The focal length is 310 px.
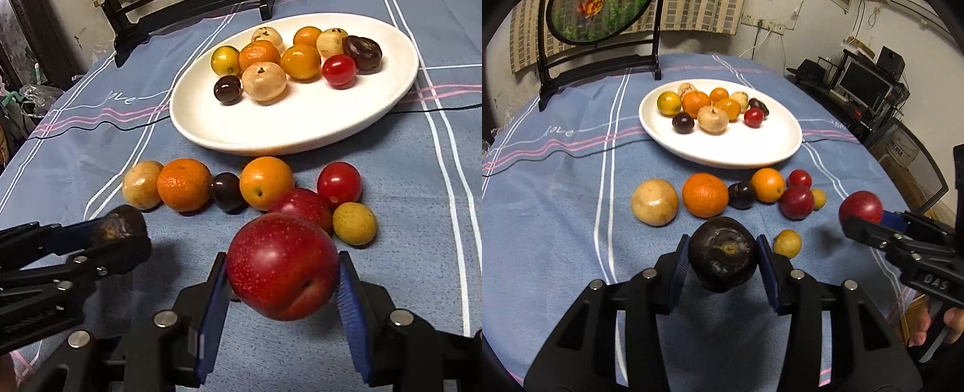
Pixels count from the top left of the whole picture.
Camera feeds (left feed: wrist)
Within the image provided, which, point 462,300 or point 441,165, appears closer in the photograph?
point 462,300

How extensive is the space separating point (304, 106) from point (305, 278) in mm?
212

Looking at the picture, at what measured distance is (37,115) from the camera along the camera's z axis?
1213 millimetres

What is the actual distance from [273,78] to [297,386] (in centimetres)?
25.2

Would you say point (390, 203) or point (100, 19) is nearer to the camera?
point (390, 203)

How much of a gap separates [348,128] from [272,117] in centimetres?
9.7

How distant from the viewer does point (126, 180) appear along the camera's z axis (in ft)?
0.87

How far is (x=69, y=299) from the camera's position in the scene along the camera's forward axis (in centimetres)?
11.3

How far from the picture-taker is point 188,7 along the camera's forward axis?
1.811 ft

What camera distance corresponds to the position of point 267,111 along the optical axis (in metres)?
0.29

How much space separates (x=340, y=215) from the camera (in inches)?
6.79

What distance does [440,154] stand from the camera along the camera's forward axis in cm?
18.8

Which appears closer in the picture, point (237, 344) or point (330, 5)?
point (237, 344)

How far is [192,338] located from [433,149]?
0.682 ft

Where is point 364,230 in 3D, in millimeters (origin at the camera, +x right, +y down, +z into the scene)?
(70, 20, 164)

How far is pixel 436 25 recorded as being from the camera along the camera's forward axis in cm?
28.3

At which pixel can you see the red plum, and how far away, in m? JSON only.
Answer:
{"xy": [282, 266], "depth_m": 0.097}

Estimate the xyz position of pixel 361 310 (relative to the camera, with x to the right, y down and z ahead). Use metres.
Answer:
(0.035, 0.034, 0.081)
